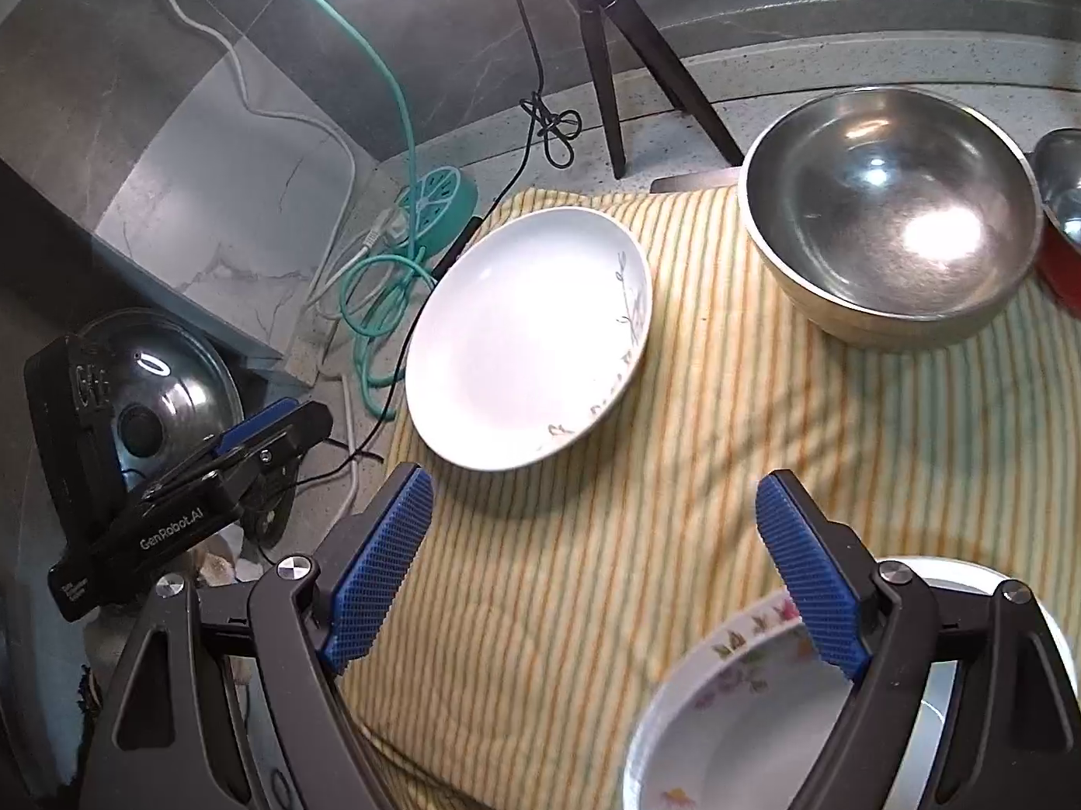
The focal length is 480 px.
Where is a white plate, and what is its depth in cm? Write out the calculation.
Pixel: (530, 338)
Edges: (442, 456), (617, 222)
Span in the image = √((617 - 442)² + (456 - 222)²) = 292 px
Physical span ≈ 17.4 cm
Depth = focal length × physical span / span in the image = 480 × 17.4 / 292 = 28.6 cm
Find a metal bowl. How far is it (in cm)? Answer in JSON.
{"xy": [891, 209], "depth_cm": 20.0}
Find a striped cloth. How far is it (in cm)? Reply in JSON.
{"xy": [564, 579], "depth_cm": 23.1}
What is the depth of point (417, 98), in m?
0.465
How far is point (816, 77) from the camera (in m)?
0.327
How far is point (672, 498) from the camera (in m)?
0.222
